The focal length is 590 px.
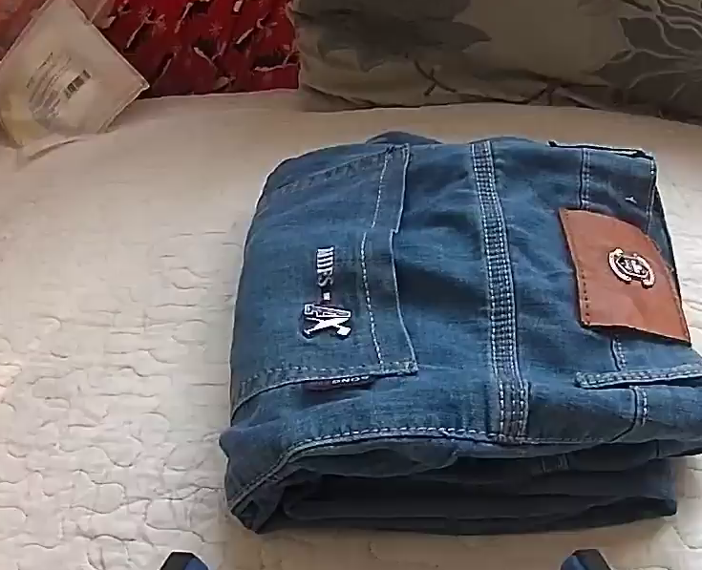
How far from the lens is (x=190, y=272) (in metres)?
0.33

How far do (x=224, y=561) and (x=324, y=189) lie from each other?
0.586 feet

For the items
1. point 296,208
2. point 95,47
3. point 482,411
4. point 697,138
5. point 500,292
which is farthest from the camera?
point 95,47

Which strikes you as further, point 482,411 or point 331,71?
point 331,71

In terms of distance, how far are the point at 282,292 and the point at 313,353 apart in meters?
0.04

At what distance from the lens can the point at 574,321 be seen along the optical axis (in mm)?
214

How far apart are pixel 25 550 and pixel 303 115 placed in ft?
1.31

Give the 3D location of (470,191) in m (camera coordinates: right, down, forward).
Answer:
(0.053, -0.044, 0.263)

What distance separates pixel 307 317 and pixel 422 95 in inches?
12.88

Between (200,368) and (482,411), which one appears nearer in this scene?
(482,411)

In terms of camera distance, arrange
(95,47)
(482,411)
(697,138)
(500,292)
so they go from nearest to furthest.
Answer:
(482,411), (500,292), (697,138), (95,47)

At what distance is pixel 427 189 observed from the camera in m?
0.27

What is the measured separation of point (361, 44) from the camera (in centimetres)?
48.0

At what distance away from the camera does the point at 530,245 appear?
0.790ft

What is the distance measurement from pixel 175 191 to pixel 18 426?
0.687 ft

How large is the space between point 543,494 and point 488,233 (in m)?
0.11

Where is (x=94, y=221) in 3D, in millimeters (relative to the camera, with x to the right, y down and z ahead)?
(-184, -52, 397)

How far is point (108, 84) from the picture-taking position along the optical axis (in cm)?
53.7

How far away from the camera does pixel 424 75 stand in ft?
1.59

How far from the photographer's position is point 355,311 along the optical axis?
0.22 metres

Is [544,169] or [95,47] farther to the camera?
[95,47]

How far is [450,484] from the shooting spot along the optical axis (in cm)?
20.1

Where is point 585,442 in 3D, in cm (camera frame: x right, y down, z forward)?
(7.6, 4.9, 17.5)
